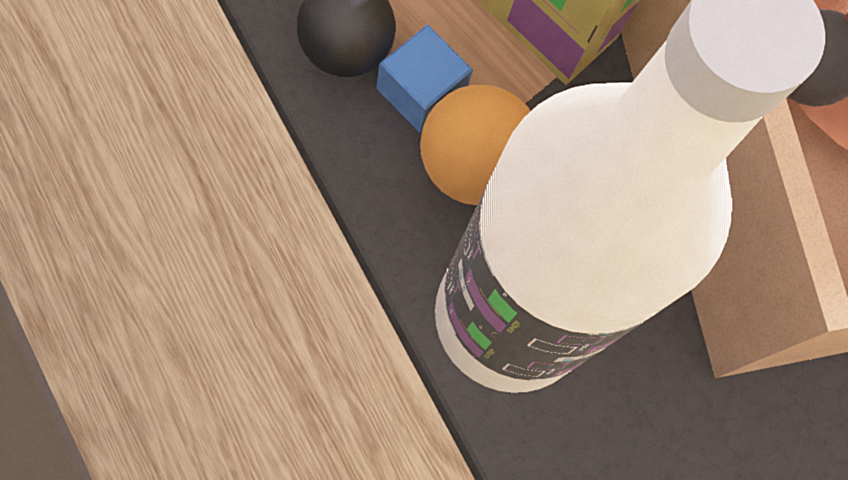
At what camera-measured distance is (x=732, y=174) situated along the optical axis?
0.460 m

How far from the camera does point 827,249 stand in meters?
0.411

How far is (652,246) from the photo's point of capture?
0.305 m

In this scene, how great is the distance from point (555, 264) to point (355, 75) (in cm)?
23.0

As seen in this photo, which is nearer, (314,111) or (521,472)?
(521,472)

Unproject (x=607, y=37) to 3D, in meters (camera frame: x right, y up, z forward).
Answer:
(0.091, 0.101, 0.534)

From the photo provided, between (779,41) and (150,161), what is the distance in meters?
1.328

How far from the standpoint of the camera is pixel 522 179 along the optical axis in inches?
12.76

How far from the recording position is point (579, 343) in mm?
382

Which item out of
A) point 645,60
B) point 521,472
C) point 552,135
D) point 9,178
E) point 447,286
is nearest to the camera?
point 552,135

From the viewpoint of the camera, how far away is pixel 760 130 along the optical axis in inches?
16.85

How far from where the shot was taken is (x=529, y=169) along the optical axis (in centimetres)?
32.1

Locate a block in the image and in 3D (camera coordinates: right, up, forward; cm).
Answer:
(421, 75), at (-0.1, 7.8, 51.0)

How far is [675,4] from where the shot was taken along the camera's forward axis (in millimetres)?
488

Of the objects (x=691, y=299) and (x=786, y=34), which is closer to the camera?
(x=786, y=34)

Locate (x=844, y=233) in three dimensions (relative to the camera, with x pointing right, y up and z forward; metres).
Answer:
(0.212, 0.003, 0.540)

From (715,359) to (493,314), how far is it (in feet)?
0.541

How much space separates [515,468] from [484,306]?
0.129 metres
